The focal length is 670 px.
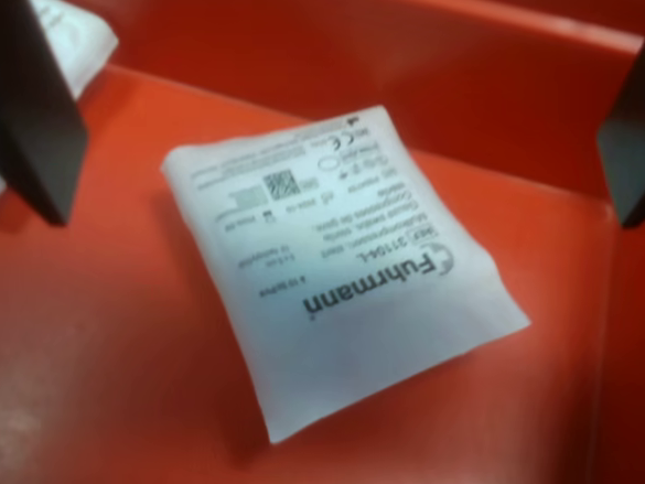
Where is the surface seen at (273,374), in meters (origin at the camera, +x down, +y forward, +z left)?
(0.031, 0.157, 0.011)

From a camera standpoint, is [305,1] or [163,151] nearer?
[305,1]

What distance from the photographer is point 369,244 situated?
0.177m

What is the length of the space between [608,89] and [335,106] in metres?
0.083

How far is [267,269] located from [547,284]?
0.290 ft

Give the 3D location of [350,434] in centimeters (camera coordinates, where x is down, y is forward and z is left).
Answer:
(5.0, 17.7, -0.7)

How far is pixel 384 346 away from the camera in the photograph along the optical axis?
0.529 ft

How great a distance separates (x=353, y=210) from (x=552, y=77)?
0.067 meters

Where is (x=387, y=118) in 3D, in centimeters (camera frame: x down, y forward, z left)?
(-3.8, 20.4, -2.0)

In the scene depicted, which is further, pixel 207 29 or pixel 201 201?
pixel 207 29

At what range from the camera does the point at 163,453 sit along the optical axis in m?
0.172

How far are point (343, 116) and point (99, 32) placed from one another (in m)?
0.085

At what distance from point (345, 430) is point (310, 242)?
0.165 ft

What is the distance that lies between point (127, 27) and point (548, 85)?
0.134 m

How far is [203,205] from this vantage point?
7.15 inches

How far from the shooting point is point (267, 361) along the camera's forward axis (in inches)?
6.24

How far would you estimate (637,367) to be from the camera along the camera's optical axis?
168 millimetres

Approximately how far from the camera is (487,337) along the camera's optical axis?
0.541 ft

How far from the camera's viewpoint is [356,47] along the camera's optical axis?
200 millimetres

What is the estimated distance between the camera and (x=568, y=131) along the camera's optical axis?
202 mm

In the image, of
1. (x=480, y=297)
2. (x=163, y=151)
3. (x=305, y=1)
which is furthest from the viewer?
(x=163, y=151)

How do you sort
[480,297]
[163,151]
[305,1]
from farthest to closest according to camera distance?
1. [163,151]
2. [305,1]
3. [480,297]

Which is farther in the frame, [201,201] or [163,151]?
[163,151]
